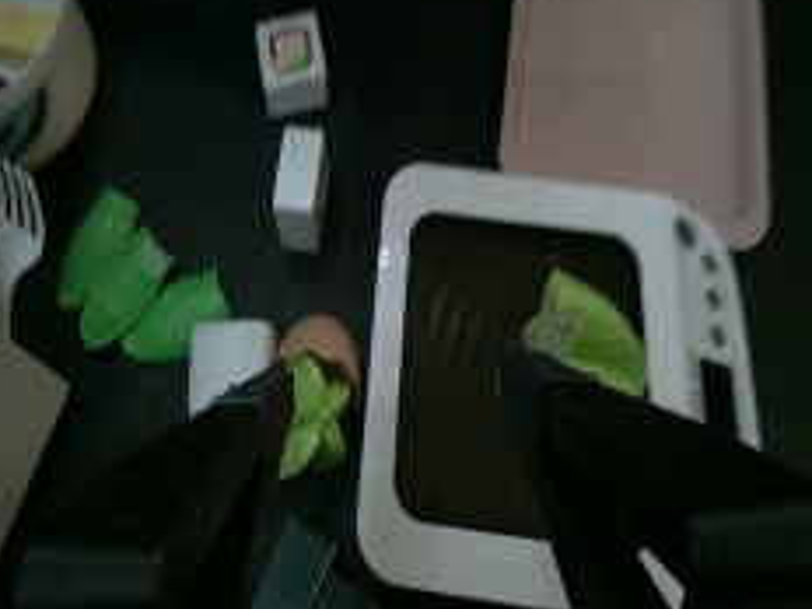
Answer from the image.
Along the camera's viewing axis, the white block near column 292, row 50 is 0.309 m out.
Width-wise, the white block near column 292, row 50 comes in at 0.033 m.
